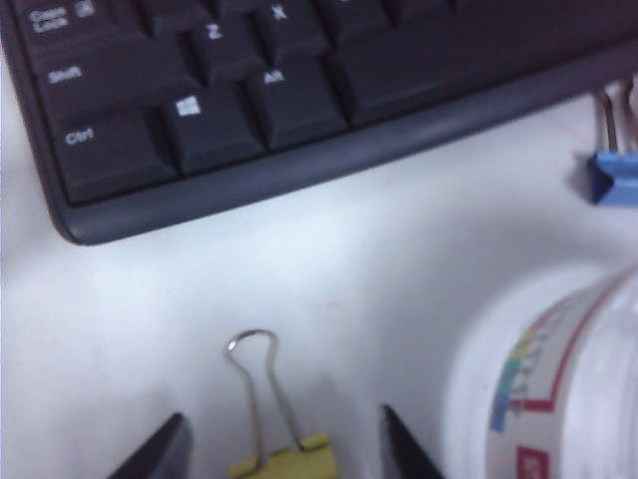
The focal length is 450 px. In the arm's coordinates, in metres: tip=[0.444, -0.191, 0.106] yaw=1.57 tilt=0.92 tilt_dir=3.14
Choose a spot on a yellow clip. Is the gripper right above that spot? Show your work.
Yellow clip: pixel (313, 461)
Spot straight below the gripper: (290, 425)
Offset right in the picture ≈ 0.007 m
Offset up in the picture ≈ -0.008 m
Picture right, in the arm's axes = (cos(yaw), sin(yaw)) = (cos(1.57), sin(1.57)) = (0.001, 1.000)
Picture up, in the arm's axes = (-sin(yaw), cos(yaw)) = (-1.000, 0.001)
Move = offset right * picture right + offset up * picture up = 0.007 * (0.001, 1.000) + (-0.008) * (-1.000, 0.001) = (0.008, 0.007) m
Target = tip + move = (0.444, -0.191) + (0.008, 0.007) = (0.452, -0.184) m
Length of the move = sqrt(0.008^2 + 0.007^2) = 0.011 m
Lined up (within 0.02 m)? 0.011 < 0.02, so yes
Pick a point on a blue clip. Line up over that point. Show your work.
Blue clip: pixel (612, 169)
Spot straight below the gripper: (290, 425)
Offset right in the picture ≈ 0.093 m
Offset up in the picture ≈ 0.072 m
Picture right, in the arm's axes = (cos(yaw), sin(yaw)) = (cos(1.57), sin(1.57)) = (0.001, 1.000)
Picture up, in the arm's axes = (-sin(yaw), cos(yaw)) = (-1.000, 0.001)
Move = offset right * picture right + offset up * picture up = 0.093 * (0.001, 1.000) + 0.072 * (-1.000, 0.001) = (-0.072, 0.093) m
Target = tip + move = (0.444, -0.191) + (-0.072, 0.093) = (0.372, -0.098) m
Length of the move = sqrt((-0.072)^2 + 0.093^2) = 0.118 m
Lined up before moving (within 0.02 m)? 0.118 >= 0.02, so no
